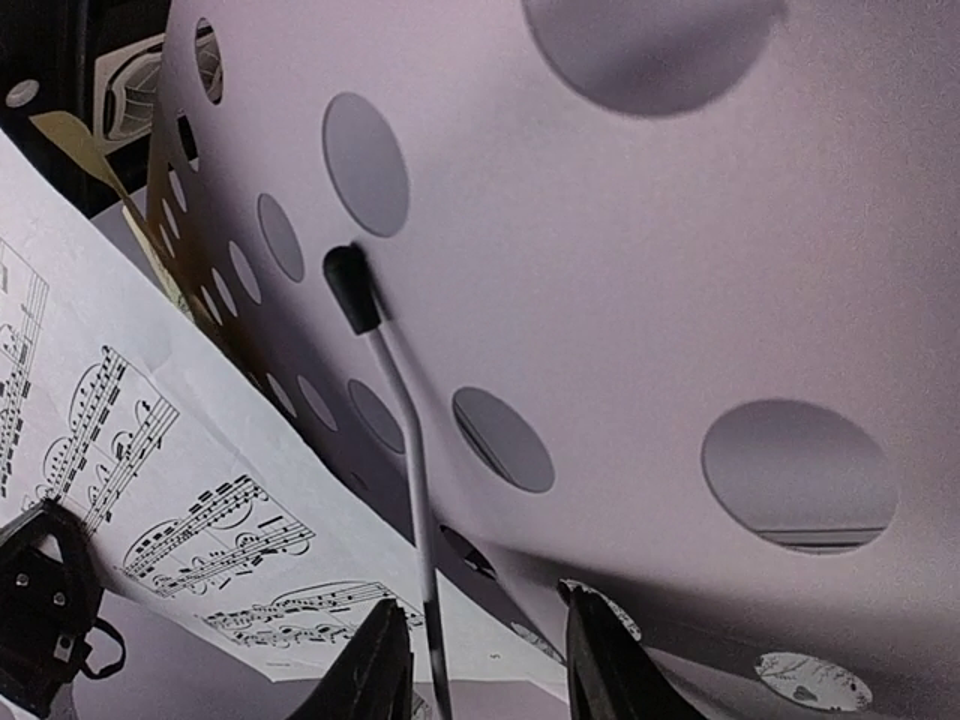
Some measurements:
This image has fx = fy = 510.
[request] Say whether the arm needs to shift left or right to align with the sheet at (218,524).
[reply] Left
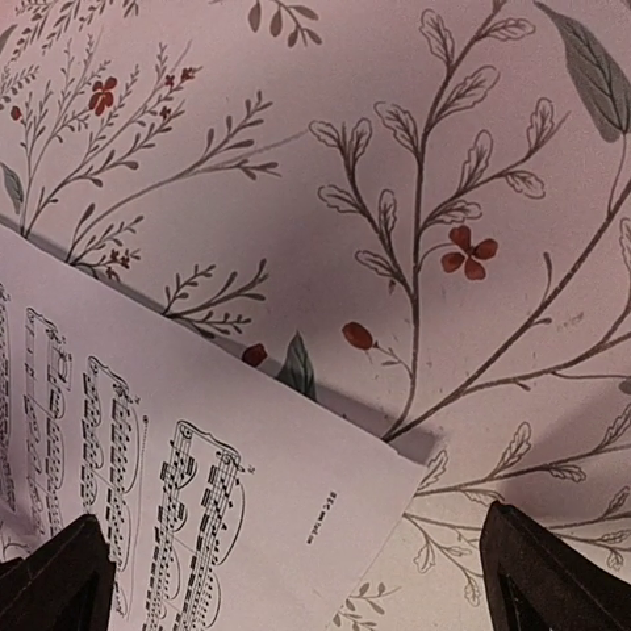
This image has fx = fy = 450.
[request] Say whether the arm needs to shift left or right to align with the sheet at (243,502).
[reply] Left
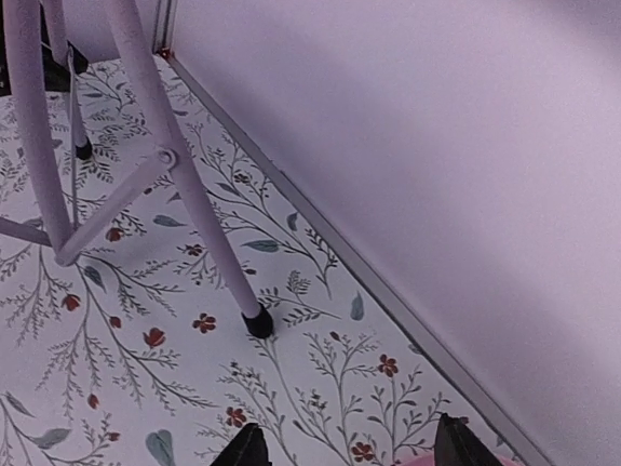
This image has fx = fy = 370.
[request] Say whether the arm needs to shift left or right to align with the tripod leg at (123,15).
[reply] Left
